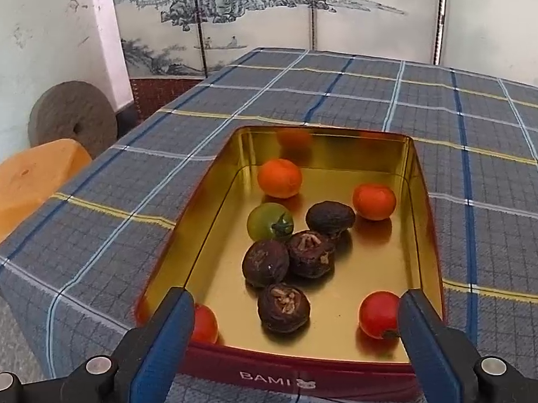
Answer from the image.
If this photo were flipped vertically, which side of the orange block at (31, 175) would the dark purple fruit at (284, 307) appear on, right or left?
Right.
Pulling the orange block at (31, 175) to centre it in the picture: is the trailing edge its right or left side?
Left.
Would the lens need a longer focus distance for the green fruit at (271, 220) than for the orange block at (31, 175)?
No.
